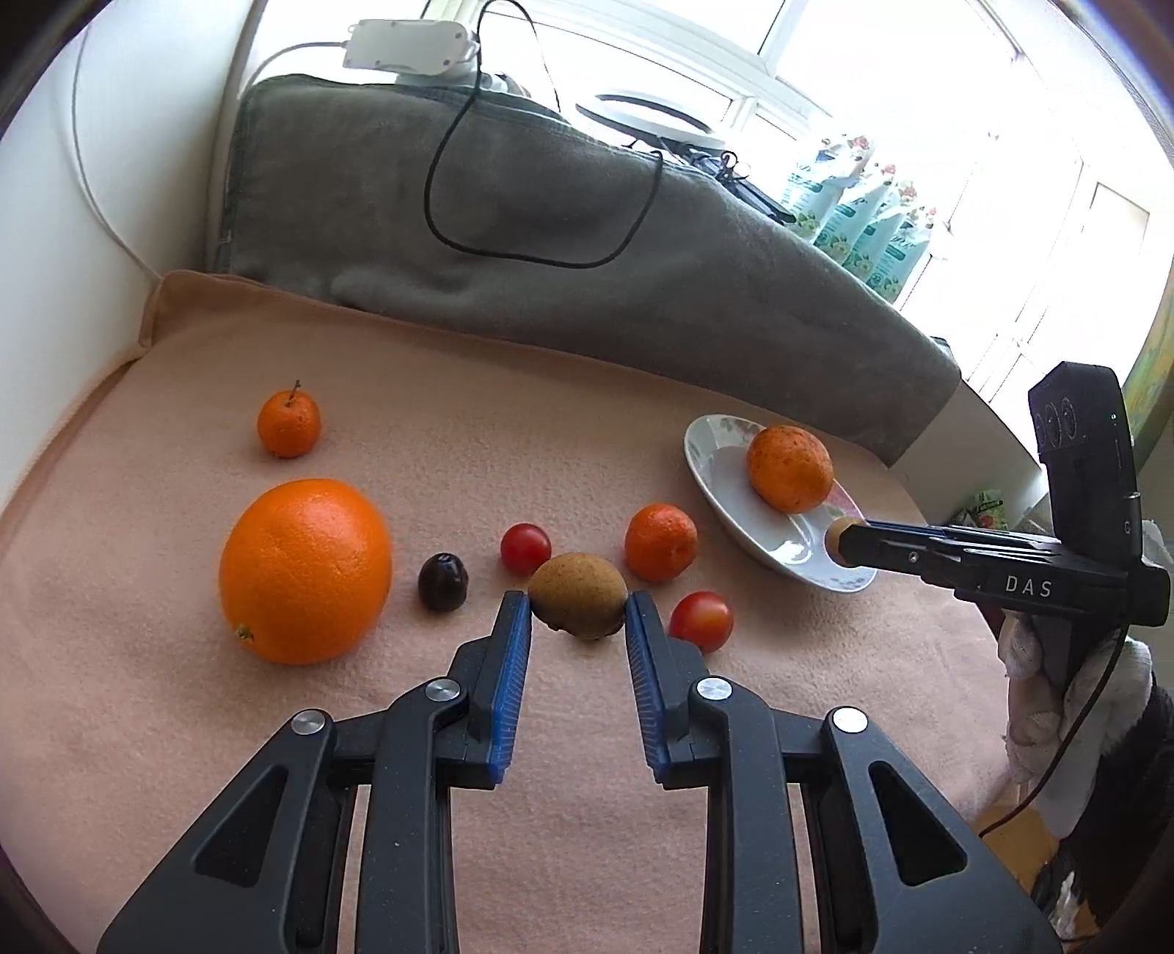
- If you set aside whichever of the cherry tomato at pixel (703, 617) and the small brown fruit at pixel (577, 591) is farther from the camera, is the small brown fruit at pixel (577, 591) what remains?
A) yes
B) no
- A
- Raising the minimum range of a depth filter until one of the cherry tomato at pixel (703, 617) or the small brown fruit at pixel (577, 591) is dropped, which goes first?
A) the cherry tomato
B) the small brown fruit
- B
